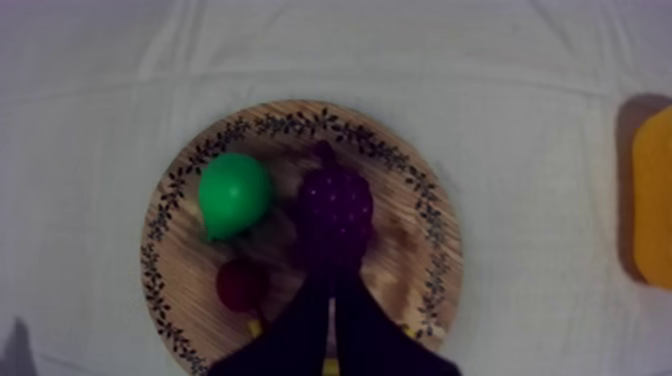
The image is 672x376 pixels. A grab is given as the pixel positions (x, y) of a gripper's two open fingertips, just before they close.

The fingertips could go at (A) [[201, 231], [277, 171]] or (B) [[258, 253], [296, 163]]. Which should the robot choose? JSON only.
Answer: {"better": "A", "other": "slips"}

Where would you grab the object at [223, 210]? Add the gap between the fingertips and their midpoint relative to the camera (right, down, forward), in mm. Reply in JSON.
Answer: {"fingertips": [[220, 244], [249, 149]], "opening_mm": 87, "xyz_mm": [-97, 7, 327]}

